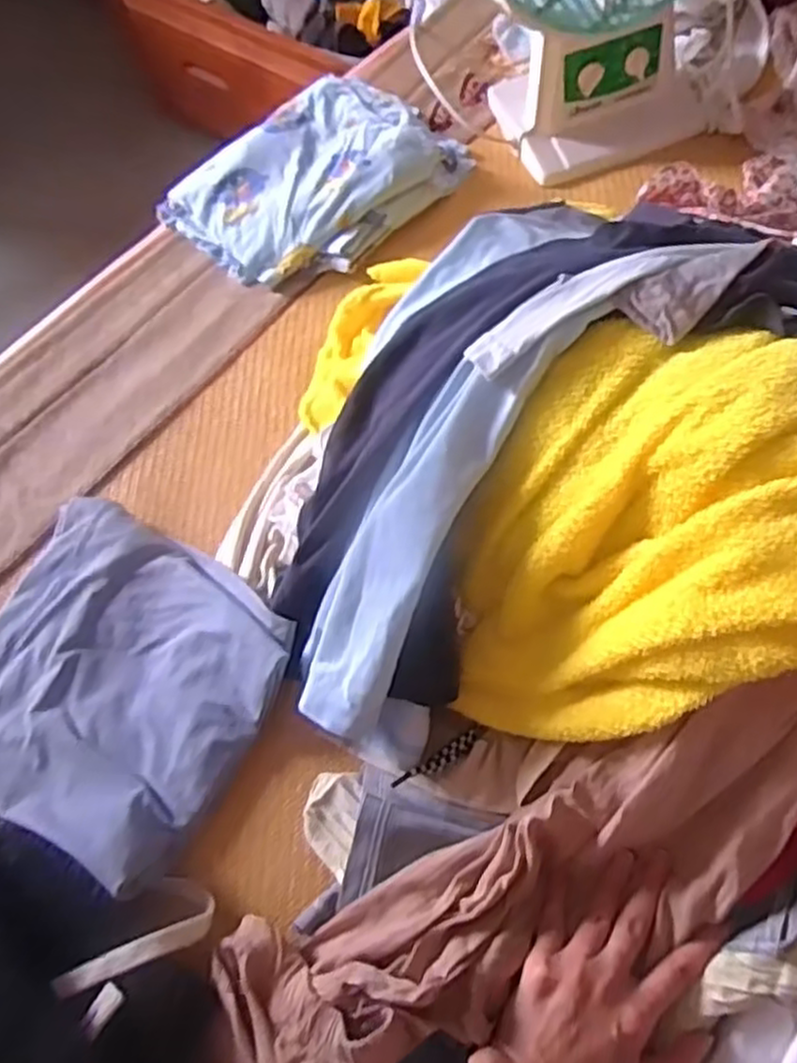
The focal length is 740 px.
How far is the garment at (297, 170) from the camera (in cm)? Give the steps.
Edges: (215, 262), (417, 109)
Actual size ≈ 24.9 cm
Apparent size = √((417 − 215)² + (262 − 109)²) = 253 px
Distance from the camera = focal length × actual size / apparent size = 740 × 24.9 / 253 = 72.8 cm
